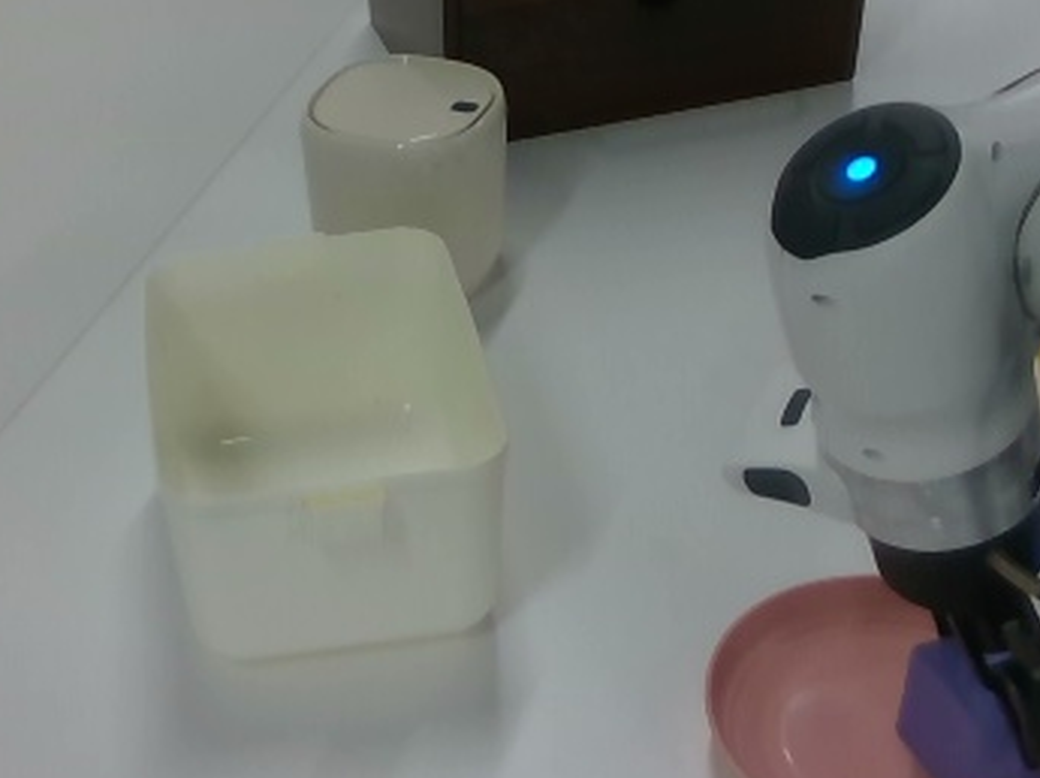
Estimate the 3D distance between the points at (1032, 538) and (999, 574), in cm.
2.1
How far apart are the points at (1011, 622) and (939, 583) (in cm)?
4.6
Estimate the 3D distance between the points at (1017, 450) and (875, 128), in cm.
14.8
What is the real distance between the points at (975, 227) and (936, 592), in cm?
20.1
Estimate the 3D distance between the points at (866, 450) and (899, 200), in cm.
12.1
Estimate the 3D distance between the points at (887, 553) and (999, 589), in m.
0.048
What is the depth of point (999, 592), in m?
0.783
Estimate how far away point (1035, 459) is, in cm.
73.9
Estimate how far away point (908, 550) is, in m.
0.777
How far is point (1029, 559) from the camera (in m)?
0.781
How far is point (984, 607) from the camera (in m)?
0.790
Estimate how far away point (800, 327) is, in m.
0.693
